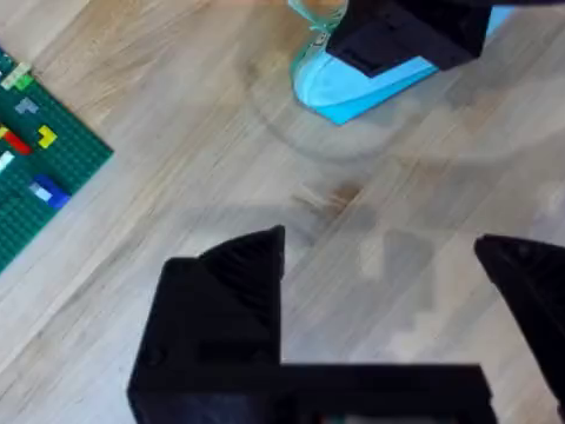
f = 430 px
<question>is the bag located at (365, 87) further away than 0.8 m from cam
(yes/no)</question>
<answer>No.</answer>
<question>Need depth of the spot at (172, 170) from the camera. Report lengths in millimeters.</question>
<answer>The camera is 404 mm from the spot at (172, 170).</answer>
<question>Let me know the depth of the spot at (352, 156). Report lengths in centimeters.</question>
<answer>Depth: 40.4 cm.</answer>
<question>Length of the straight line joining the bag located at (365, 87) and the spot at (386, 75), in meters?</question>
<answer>Somewhere around 0.020 m.</answer>
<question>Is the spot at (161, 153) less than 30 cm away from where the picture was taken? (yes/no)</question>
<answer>No.</answer>
